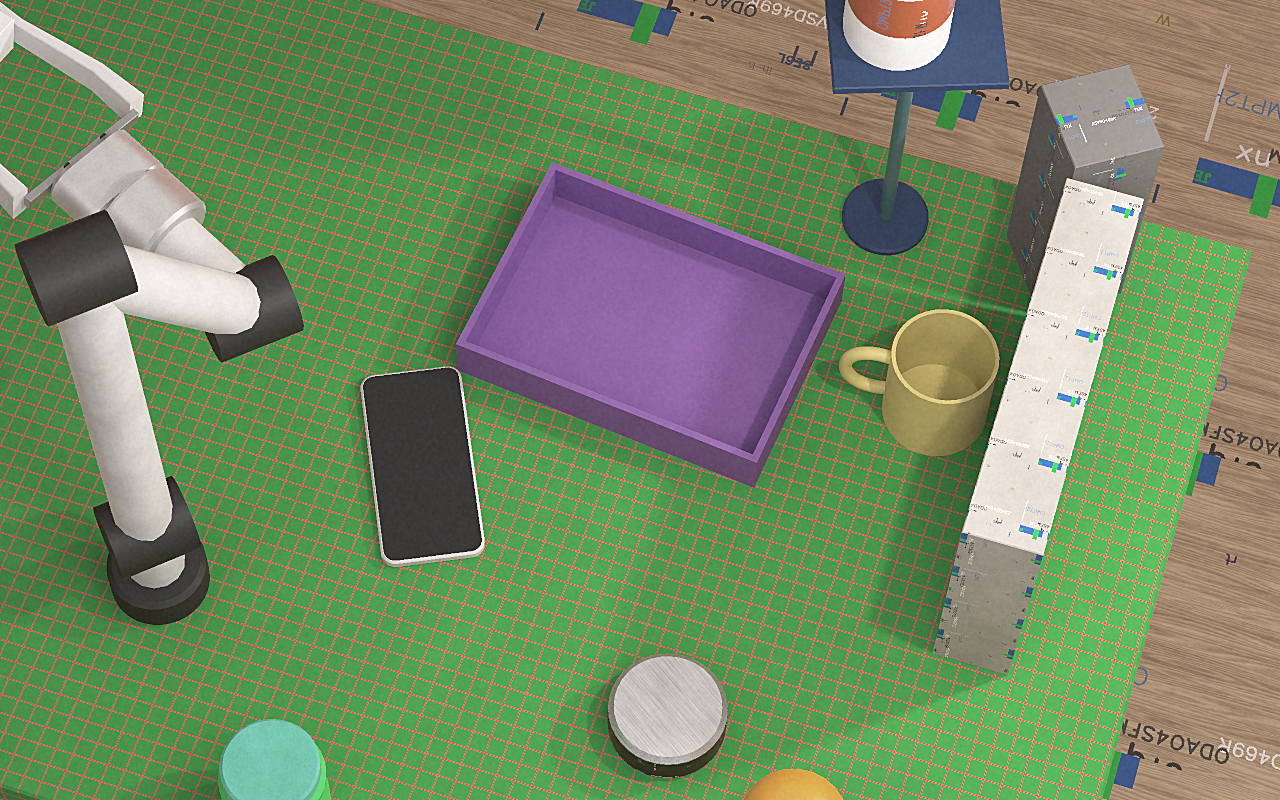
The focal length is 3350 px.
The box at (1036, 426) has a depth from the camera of 2.29 meters.
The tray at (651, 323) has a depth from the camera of 2.55 meters.
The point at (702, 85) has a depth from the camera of 3.79 meters.
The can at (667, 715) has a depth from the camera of 2.36 meters.
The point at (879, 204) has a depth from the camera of 2.60 meters.
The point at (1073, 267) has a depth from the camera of 2.35 meters.
